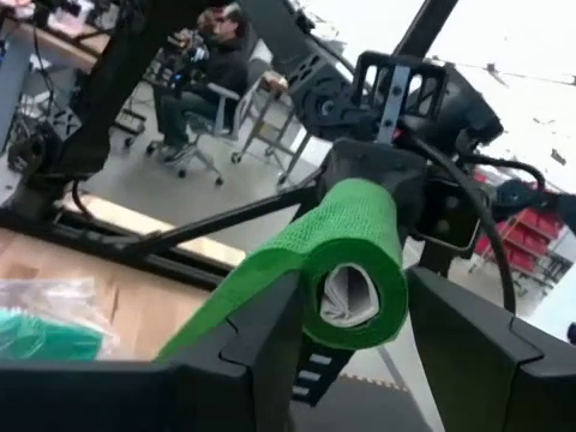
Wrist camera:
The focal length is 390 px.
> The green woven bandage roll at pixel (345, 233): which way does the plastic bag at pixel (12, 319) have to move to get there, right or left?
right
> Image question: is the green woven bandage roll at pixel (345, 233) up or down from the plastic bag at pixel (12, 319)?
up
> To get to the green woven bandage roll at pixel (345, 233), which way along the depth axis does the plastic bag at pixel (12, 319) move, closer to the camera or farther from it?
closer
